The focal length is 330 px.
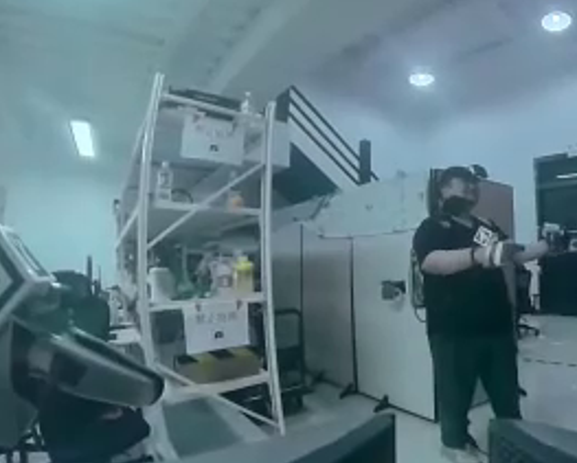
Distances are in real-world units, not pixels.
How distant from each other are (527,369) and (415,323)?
157.9cm

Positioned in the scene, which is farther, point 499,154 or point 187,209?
point 499,154

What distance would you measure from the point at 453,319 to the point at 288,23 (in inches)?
71.03

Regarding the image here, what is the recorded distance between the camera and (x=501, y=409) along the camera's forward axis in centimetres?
134.4

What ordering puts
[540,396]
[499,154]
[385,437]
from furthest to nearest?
[499,154]
[540,396]
[385,437]

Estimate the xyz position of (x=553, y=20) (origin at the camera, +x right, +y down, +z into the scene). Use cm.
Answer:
(345.0, -328.6, 333.9)

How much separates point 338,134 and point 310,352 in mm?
3401

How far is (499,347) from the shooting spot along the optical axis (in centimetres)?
132.9

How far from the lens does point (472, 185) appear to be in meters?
1.437

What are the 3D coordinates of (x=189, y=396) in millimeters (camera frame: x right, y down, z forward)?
(-507, 746, 1572)

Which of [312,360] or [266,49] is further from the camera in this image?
[312,360]

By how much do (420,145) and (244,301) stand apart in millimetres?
4818

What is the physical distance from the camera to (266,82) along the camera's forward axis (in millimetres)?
2441

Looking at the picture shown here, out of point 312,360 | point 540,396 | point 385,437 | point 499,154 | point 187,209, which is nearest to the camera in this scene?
point 385,437

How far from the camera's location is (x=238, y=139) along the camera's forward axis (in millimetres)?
1765

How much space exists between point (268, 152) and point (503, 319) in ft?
4.808

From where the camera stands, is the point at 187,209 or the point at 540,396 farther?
the point at 540,396

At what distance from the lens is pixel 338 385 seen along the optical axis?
116.50 inches

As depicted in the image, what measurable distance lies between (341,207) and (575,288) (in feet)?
12.929

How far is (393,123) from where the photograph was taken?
18.167 ft

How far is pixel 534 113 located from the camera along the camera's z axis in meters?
4.076

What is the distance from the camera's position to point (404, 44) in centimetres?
488.9

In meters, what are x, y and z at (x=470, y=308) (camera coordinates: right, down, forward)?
(0.821, 0.364, 1.355)
